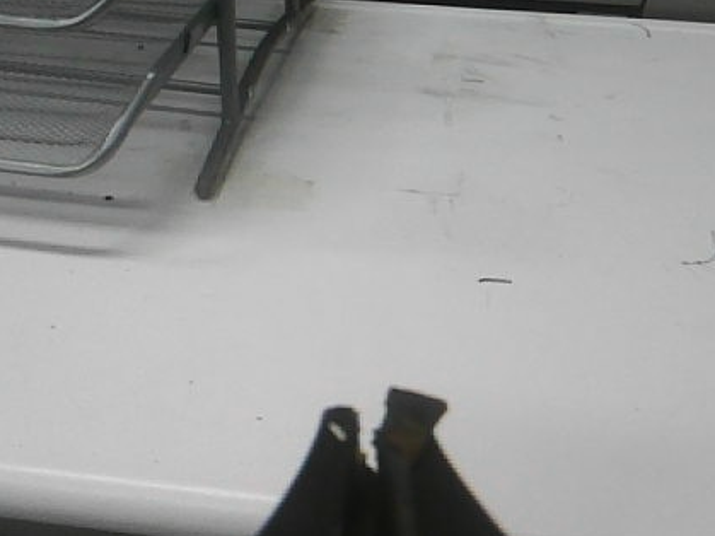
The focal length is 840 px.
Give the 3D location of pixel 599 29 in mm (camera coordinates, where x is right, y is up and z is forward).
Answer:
(180, 177, 621)

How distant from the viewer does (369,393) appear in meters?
0.328

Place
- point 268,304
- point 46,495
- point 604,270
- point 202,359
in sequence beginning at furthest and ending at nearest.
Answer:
1. point 604,270
2. point 268,304
3. point 202,359
4. point 46,495

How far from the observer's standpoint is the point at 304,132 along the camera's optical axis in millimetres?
492

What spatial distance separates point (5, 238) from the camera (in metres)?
0.400

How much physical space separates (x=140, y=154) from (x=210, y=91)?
0.059 metres

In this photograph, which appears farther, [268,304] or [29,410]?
[268,304]

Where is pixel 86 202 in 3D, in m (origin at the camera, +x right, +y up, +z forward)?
(-0.137, 0.033, 0.427)

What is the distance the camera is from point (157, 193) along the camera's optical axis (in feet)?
1.426

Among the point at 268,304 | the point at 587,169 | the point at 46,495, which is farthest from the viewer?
the point at 587,169

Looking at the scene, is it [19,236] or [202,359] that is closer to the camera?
[202,359]

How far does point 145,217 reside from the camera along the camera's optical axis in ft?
1.370

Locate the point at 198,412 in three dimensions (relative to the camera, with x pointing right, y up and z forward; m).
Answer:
(-0.059, -0.054, 0.318)

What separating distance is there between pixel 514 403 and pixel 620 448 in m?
0.041

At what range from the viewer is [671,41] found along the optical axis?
0.607 m

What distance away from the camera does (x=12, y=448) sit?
0.993ft

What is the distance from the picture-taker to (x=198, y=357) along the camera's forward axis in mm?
340

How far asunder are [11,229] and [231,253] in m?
0.108

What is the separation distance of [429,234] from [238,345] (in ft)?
0.385

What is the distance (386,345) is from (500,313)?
0.180 feet

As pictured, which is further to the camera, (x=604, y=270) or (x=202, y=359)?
(x=604, y=270)

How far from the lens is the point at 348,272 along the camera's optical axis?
0.388 m

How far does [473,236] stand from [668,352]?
0.107 meters
